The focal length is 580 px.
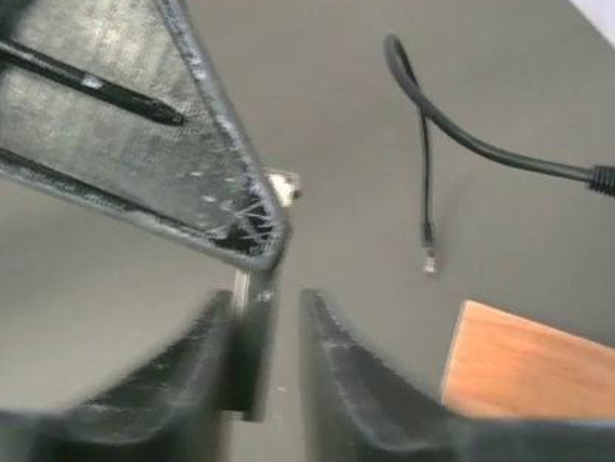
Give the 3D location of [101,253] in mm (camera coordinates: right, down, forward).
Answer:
(-190, 21, 525)

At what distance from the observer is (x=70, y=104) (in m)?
0.12

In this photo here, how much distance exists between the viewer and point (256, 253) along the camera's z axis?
122 mm

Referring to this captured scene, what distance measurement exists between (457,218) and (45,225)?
386mm

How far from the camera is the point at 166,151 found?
0.12 metres

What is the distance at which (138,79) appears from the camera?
11.8cm

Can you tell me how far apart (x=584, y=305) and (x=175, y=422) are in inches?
20.13

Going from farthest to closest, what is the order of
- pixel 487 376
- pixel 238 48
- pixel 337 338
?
pixel 238 48
pixel 487 376
pixel 337 338

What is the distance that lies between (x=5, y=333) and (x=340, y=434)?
49.8cm

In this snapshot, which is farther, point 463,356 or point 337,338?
point 463,356

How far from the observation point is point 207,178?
4.75 inches

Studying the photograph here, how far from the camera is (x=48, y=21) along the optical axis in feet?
0.38

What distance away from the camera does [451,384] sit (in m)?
0.48

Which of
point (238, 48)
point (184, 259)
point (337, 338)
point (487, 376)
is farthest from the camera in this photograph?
point (238, 48)

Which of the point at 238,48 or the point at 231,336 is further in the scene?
the point at 238,48

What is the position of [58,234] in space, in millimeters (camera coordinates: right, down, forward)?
(-233, 3, 531)

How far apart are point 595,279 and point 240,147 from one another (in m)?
0.49

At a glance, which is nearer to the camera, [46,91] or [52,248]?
[46,91]

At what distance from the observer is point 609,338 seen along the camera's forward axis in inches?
19.74

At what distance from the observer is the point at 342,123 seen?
0.58m

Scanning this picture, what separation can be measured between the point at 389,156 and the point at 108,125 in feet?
1.53

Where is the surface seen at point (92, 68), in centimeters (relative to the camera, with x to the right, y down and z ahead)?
(-4.4, -3.3, 11.6)

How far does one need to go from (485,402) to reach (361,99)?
0.31 m
